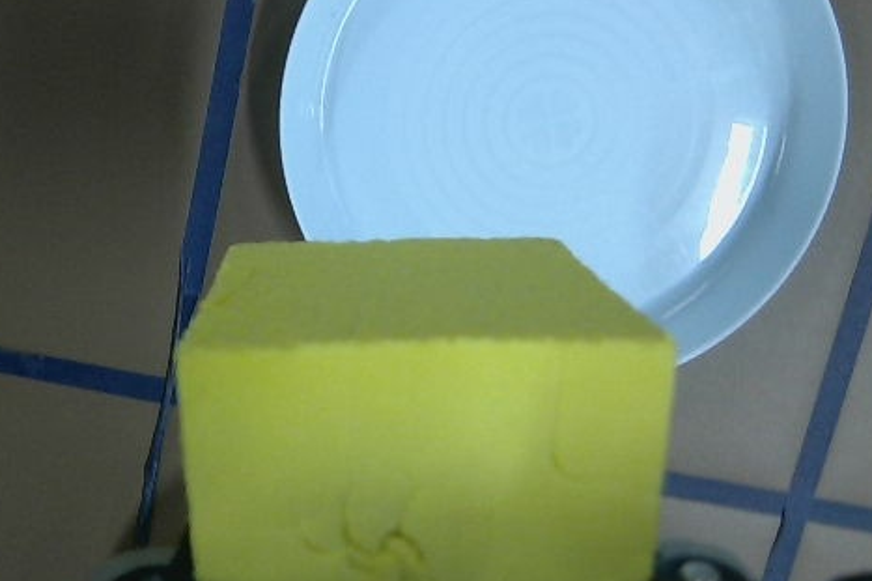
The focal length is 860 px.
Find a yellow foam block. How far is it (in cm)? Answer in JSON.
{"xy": [424, 425], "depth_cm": 10.5}
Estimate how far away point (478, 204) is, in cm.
30.9
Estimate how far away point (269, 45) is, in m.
0.303
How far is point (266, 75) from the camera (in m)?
0.304
